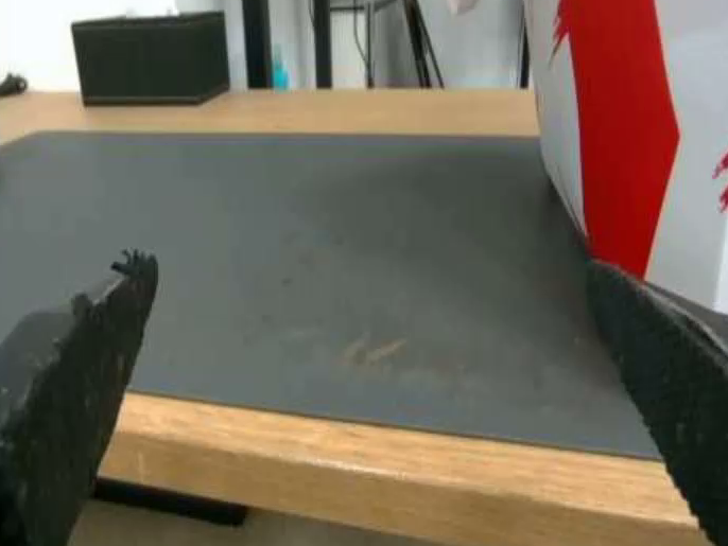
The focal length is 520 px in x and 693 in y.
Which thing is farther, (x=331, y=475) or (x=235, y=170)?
(x=235, y=170)

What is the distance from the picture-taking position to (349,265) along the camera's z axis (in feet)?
1.104

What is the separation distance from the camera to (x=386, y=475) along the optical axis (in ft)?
0.696

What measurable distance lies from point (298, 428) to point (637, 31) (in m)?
0.186

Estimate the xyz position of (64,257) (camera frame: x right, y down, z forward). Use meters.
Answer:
(-0.214, -0.009, 0.355)

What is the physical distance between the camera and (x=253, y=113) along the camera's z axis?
702 millimetres

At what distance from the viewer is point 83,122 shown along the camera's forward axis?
0.693 meters

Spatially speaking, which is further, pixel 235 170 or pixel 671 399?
pixel 235 170

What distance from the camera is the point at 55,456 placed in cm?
7.8

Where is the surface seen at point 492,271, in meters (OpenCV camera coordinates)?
(0.080, -0.001, 0.326)

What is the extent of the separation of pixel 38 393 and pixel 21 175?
1.764ft

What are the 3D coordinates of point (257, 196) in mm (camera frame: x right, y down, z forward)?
(-91, -49, 438)

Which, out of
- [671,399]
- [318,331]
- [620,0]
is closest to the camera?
[671,399]

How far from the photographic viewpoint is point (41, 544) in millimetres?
73

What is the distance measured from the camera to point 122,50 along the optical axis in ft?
2.453

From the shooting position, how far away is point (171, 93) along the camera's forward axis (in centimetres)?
75.8

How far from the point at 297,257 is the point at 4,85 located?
2.772ft

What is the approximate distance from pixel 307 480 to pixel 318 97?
0.624 metres

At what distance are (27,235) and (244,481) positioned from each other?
0.281 metres

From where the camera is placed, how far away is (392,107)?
0.695 m

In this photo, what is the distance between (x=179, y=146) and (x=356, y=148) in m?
0.200

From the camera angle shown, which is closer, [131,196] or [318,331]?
[318,331]

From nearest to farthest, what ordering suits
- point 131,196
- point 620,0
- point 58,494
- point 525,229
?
point 58,494, point 620,0, point 525,229, point 131,196
